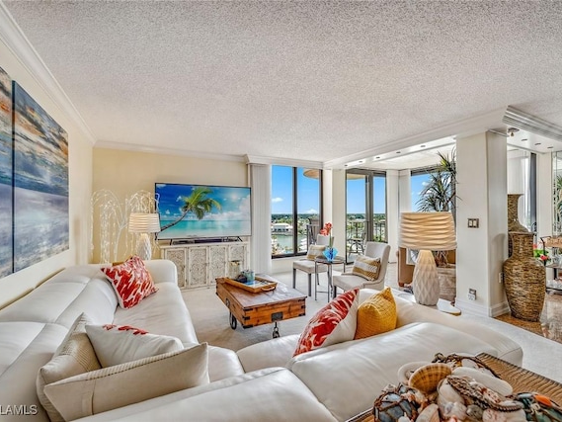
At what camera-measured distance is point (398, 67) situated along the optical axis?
81.1 inches

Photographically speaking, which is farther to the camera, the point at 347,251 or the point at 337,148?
the point at 347,251

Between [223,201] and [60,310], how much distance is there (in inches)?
138

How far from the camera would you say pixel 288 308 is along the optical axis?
249cm

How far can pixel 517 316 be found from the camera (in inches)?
121

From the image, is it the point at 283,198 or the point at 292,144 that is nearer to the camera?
the point at 292,144

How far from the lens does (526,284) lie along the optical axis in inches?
118

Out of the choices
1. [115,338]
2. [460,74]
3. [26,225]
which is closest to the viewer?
[115,338]

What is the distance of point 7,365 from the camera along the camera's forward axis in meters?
0.95

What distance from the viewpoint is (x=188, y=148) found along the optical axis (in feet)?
15.2

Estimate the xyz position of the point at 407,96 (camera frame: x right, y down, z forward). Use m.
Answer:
(1.21, -1.10, 2.56)

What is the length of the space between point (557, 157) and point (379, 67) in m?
4.45

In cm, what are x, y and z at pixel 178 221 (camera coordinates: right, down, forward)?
(-175, 18, 463)

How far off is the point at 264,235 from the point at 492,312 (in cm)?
367

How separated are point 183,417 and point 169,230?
4247 millimetres

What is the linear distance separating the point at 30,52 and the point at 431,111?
3498 millimetres

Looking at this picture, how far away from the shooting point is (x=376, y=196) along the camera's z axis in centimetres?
666

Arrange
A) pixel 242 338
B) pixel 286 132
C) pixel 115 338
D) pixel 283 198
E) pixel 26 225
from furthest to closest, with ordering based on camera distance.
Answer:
1. pixel 283 198
2. pixel 286 132
3. pixel 242 338
4. pixel 26 225
5. pixel 115 338

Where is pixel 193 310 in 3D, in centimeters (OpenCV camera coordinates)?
(-112, 127, 345)

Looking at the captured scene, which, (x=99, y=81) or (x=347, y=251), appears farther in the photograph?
(x=347, y=251)

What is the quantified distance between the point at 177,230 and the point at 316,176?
3251 millimetres

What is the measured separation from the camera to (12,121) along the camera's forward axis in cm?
163

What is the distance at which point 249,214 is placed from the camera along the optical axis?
519 centimetres
